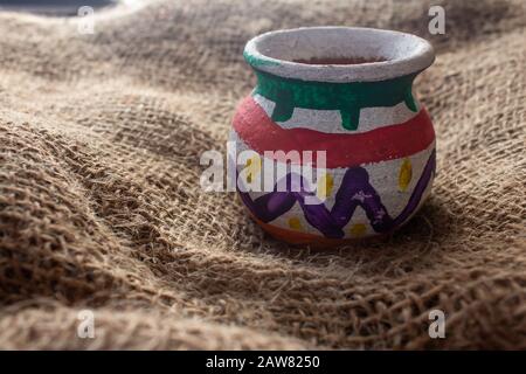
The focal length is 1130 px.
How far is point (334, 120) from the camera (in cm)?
33.8
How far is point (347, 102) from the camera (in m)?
0.337
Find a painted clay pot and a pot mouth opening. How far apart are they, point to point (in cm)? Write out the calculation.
Painted clay pot: at (338, 123), depth ~ 33.8 cm
Pot mouth opening: at (339, 53), depth ~ 38.0 cm
Gap in the image plane ~ 2.6 cm
Depth gap = 38.0 - 33.8 = 4.2 cm
Straight-line distance = sqrt(gap in the image plane**2 + depth gap**2) = sqrt(2.6**2 + 4.2**2) = 4.9 cm
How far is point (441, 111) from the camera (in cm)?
44.8
